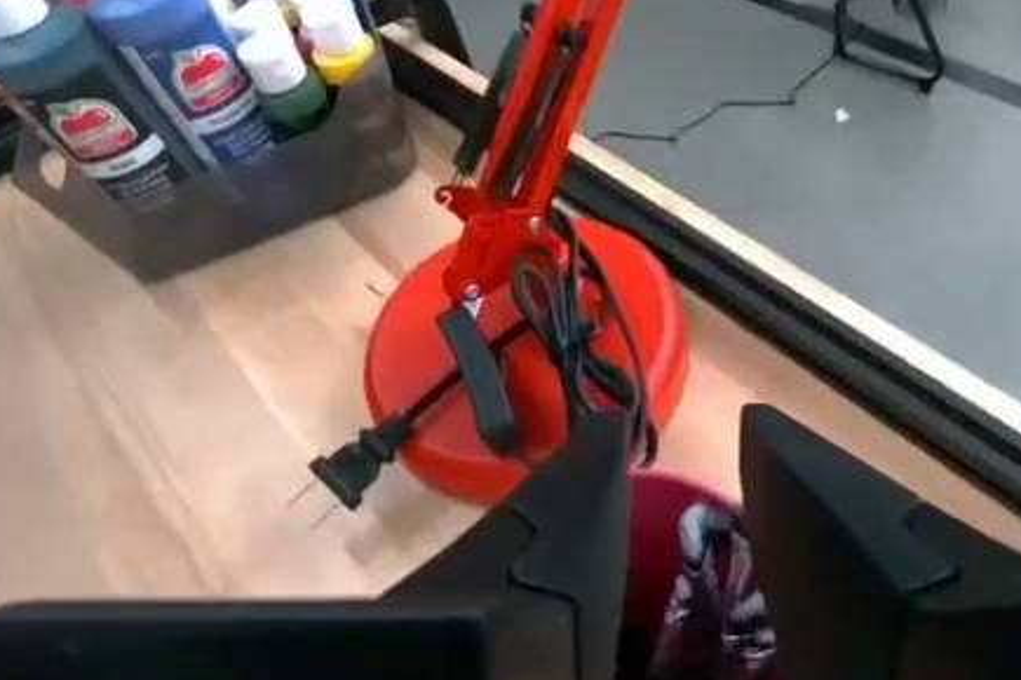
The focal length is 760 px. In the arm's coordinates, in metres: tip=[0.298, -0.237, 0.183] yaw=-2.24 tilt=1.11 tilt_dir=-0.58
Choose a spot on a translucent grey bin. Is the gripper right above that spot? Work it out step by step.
Translucent grey bin: pixel (240, 205)
Going straight down, the gripper lands at: (730, 595)
Gap right in the picture ≈ -0.251 m
Gap up in the picture ≈ 0.261 m
Picture right, in the arm's axes = (cos(yaw), sin(yaw)) = (cos(-2.24), sin(-2.24)) = (-0.620, -0.784)
Picture up, in the arm's axes = (-sin(yaw), cos(yaw)) = (0.784, -0.620)
Move = gap right * picture right + gap up * picture up = -0.251 * (-0.620, -0.784) + 0.261 * (0.784, -0.620) = (0.360, 0.035) m
Target = tip + move = (0.298, -0.237) + (0.360, 0.035) = (0.658, -0.202) m
Length of the move = sqrt(0.360^2 + 0.035^2) = 0.362 m
Lined up (within 0.02 m)? 0.362 >= 0.02, so no
